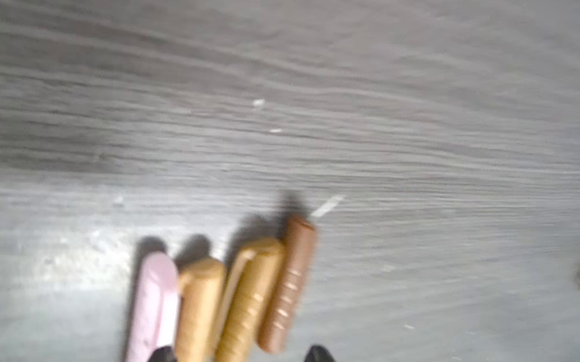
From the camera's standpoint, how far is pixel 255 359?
184mm

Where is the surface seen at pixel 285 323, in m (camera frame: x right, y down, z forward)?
(-0.003, 0.055, 0.166)

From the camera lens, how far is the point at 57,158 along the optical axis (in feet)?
0.340

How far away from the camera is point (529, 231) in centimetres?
27.3

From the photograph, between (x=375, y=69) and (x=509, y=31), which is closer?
(x=375, y=69)

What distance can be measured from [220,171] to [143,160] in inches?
1.10

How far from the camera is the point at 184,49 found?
0.112 meters

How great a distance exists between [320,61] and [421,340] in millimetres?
188

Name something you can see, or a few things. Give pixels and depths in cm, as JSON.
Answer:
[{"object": "pen caps", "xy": [250, 313], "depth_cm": 15.3}]

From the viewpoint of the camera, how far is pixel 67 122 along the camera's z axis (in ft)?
0.333

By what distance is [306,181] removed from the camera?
0.521 feet

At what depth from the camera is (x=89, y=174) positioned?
0.363 ft

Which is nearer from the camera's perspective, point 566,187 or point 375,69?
point 375,69

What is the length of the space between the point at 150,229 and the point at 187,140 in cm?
3.2

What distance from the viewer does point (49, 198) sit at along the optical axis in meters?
0.107

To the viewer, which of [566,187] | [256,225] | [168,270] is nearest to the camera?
[168,270]

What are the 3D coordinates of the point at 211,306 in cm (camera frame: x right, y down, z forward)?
(-3.0, 4.3, 14.1)

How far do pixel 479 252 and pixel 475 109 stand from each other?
0.091 m
